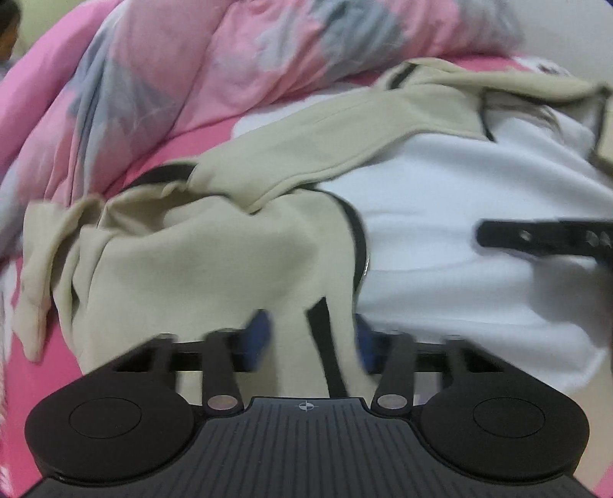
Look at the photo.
nearest pick (point <146, 137>, point <98, 97>)	Point <98, 97>.
point <500, 248> depth estimate	5.6 inches.
point <374, 17> depth from viewpoint	10.7 inches.
